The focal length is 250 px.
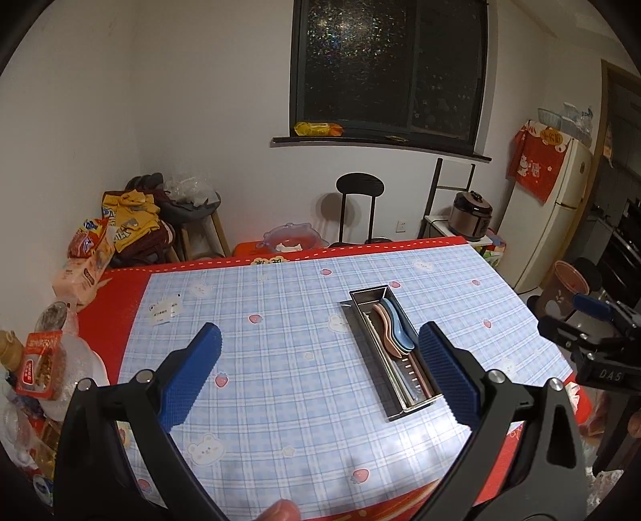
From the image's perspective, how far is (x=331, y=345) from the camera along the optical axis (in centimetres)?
46.8

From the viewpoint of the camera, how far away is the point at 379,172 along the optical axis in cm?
139.1

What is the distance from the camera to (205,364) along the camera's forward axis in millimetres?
93

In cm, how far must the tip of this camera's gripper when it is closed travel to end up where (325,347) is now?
36.3

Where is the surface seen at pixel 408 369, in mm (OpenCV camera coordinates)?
(169, 216, 422)

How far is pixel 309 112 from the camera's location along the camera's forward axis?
119.1 cm

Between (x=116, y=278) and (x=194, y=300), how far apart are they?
1.041 ft

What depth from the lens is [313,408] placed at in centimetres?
36.0

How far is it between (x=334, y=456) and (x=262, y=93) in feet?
4.454

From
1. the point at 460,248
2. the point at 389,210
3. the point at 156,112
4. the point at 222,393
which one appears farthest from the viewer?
the point at 389,210

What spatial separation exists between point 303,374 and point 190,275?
1.327 feet

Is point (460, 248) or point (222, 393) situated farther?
point (460, 248)

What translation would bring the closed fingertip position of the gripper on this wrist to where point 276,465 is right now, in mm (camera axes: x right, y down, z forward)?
(-67, 283, 143)

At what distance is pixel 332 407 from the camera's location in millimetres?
364

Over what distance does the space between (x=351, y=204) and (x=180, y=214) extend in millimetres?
966

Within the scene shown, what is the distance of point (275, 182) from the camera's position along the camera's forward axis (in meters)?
1.291

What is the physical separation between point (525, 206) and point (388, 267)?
5.396ft

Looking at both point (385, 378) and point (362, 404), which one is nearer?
point (362, 404)

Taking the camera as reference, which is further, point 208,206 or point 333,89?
point 333,89

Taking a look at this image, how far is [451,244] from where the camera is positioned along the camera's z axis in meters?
0.790

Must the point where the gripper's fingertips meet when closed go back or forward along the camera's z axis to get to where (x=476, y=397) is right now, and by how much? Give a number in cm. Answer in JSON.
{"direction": "back", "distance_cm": 7.1}

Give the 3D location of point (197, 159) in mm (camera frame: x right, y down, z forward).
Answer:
(-639, -509, 1102)

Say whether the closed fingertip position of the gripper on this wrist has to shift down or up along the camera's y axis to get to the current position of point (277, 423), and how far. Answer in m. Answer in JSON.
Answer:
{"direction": "down", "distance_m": 0.237}

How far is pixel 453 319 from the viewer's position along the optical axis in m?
0.522

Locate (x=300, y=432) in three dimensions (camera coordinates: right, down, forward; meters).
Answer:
(-0.033, 0.281, 0.324)

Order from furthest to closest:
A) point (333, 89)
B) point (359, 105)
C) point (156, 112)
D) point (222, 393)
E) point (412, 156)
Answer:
point (412, 156) → point (359, 105) → point (333, 89) → point (156, 112) → point (222, 393)

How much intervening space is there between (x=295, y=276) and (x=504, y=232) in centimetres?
196.4
